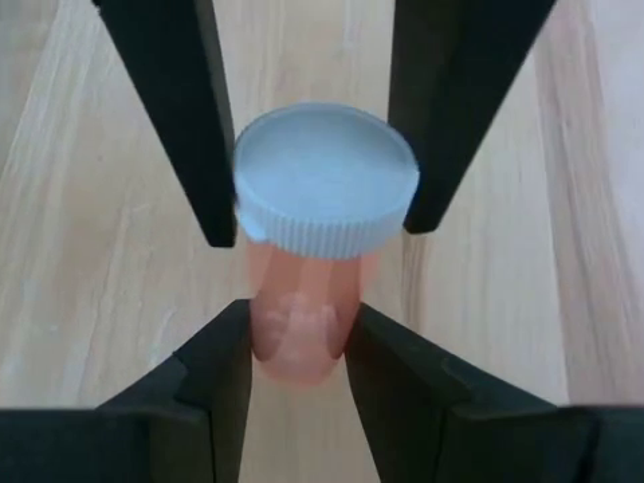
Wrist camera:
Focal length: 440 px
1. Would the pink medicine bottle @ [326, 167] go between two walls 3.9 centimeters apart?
Yes.
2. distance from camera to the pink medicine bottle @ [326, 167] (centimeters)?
Roughly 5.8 centimeters.
